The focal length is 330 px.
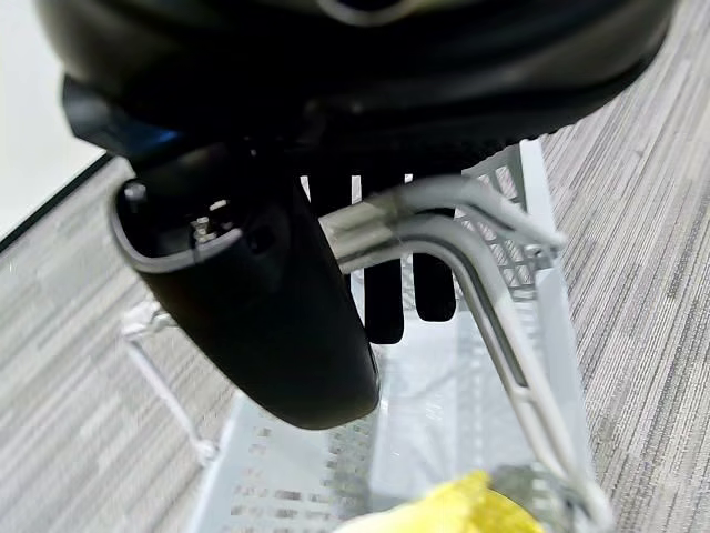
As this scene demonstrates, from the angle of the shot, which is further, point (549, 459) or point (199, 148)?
point (549, 459)

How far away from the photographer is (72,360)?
3.091ft

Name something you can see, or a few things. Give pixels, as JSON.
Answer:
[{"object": "handle", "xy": [444, 228]}]

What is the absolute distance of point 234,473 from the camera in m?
0.284

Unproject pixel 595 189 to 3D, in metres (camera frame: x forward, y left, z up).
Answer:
(0.759, -0.547, 0.199)

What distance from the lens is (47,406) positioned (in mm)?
868

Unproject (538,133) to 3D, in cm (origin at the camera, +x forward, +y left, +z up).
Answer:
(6.1, -3.3, 2.6)

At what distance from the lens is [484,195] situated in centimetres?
9.2

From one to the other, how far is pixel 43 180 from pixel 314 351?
1.909m

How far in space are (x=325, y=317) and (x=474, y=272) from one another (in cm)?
4.5

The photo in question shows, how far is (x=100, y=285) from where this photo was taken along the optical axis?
111.4 centimetres

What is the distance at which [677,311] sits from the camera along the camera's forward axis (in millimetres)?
566

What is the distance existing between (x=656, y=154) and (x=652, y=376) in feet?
1.791

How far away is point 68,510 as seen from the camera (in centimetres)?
68.5

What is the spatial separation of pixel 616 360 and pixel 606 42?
66.6cm

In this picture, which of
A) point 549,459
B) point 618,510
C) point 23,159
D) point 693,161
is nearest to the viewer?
point 549,459

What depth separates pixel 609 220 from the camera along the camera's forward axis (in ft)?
2.310

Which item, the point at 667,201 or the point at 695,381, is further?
the point at 667,201
